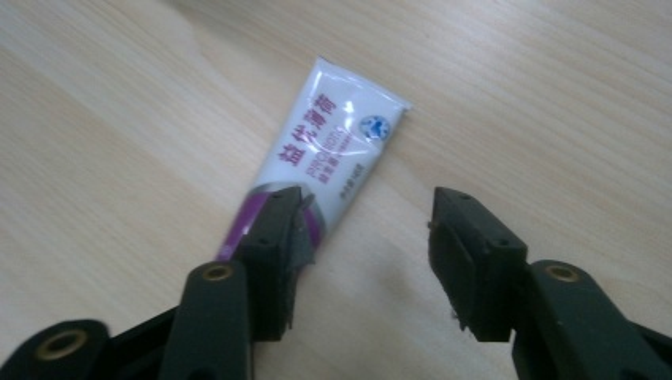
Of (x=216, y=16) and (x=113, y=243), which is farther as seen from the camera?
(x=216, y=16)

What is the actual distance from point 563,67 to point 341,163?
5.23 inches

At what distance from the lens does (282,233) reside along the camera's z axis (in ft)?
0.249

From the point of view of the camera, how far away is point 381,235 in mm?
139

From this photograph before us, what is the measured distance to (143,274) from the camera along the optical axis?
0.421ft

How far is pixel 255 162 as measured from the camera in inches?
5.81

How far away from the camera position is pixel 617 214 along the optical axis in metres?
0.148

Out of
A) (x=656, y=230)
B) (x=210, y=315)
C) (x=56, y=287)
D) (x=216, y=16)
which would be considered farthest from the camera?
(x=216, y=16)

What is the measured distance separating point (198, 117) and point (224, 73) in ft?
0.086

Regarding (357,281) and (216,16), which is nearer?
(357,281)

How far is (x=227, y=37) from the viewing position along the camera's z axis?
0.171m

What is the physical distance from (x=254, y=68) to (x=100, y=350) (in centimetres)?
14.0

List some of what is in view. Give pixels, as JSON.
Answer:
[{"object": "tube", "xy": [330, 149]}]

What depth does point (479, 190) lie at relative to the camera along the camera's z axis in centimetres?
14.9

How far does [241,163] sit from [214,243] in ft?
0.115

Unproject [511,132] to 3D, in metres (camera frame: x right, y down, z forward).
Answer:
(0.082, -0.027, 0.160)

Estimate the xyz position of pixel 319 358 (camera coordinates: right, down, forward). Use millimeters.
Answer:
(-6, 60, 122)

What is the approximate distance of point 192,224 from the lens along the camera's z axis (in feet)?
0.448
